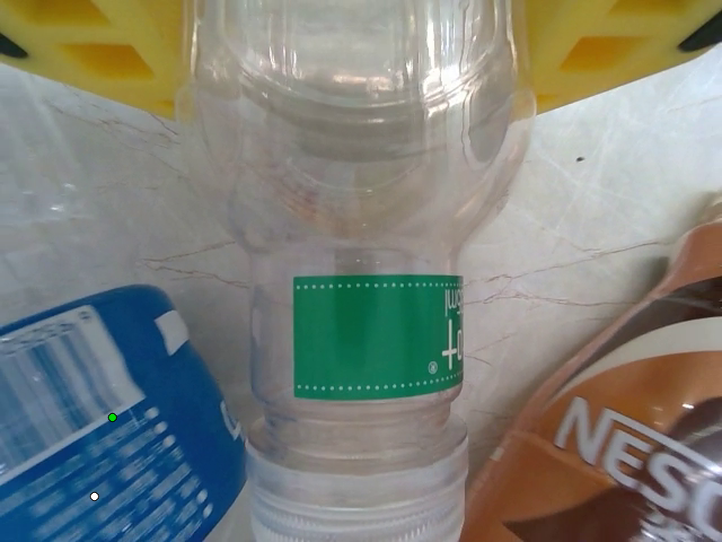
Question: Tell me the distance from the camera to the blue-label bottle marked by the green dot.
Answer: approximately 7 cm

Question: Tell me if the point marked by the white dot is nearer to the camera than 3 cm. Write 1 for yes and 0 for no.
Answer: 0

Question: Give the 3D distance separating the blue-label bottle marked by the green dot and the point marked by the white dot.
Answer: approximately 1 cm

